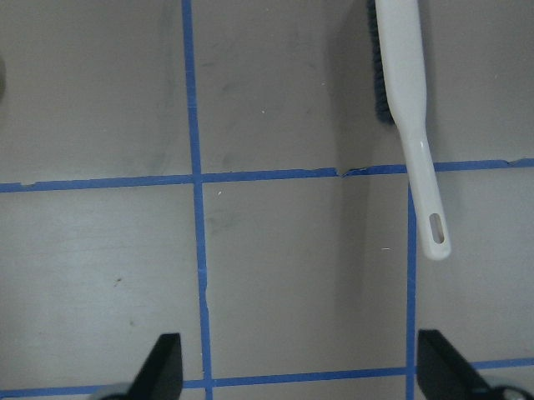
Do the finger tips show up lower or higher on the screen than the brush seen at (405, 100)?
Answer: In the picture, the finger tips appear lower than the brush seen at (405, 100).
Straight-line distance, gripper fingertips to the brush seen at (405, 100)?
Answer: I'd put it at 11.1 inches.
